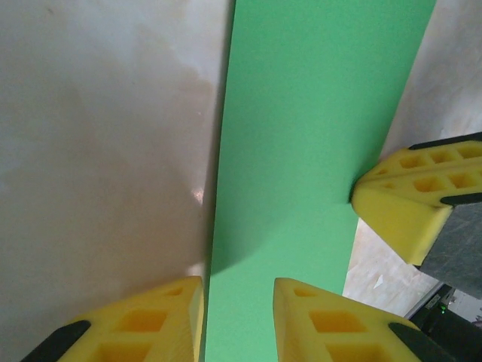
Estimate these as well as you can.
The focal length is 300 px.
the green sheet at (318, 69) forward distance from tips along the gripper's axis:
3.6 cm
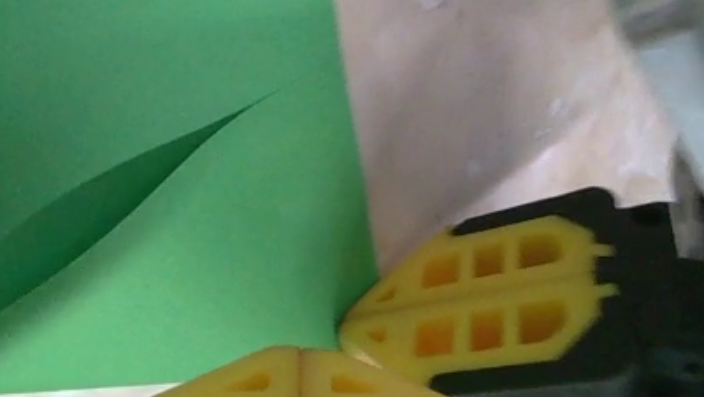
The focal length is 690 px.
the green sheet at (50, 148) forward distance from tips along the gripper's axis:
2.6 cm
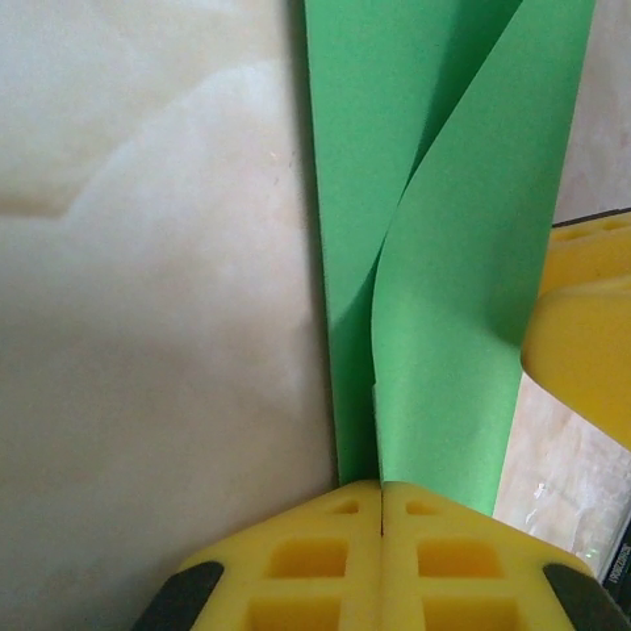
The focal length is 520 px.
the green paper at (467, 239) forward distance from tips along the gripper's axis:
2.1 cm
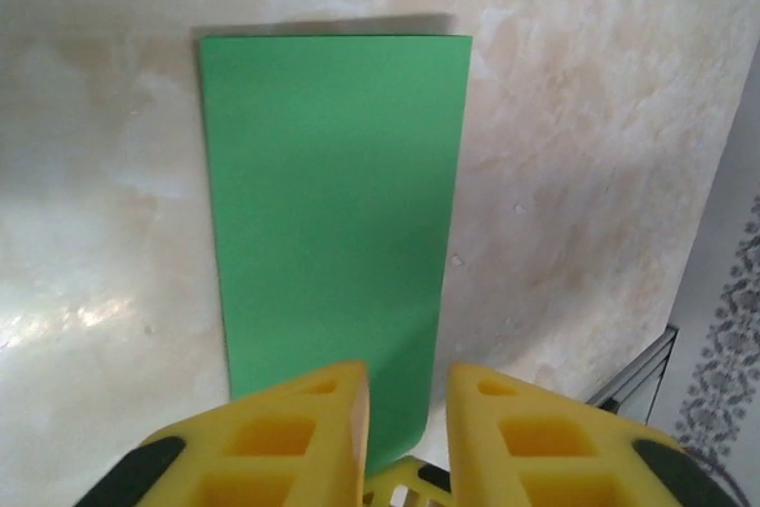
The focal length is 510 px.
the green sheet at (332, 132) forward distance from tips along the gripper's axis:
8.5 cm
